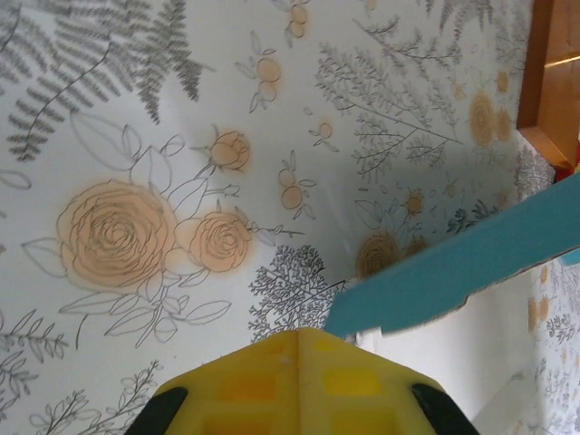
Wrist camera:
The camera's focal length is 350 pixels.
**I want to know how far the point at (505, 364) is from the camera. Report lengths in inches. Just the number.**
13.2

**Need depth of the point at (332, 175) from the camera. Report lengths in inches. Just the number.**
7.6

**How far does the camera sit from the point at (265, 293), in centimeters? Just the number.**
16.8

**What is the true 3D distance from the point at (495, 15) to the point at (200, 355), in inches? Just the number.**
14.1

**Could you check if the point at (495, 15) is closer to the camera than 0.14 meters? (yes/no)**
no

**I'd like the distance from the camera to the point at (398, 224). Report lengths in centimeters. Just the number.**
22.9

